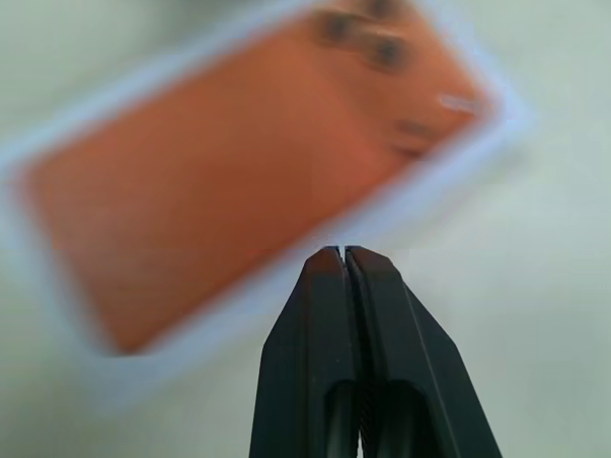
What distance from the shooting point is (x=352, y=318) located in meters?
0.071

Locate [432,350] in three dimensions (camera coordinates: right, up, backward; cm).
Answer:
(2.1, -2.0, -6.4)

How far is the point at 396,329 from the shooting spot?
65 millimetres

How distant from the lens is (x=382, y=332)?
64 millimetres

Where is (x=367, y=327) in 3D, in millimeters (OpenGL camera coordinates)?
(10, -17, -67)

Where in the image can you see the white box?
(196,223)

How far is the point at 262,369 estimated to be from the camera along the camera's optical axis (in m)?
0.062

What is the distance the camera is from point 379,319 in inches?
2.62

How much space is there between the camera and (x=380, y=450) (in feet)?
0.206

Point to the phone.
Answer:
[240,162]

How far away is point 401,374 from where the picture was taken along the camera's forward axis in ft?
0.194

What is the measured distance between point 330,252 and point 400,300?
0.021m

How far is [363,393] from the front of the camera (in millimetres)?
62

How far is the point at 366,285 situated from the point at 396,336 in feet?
0.042
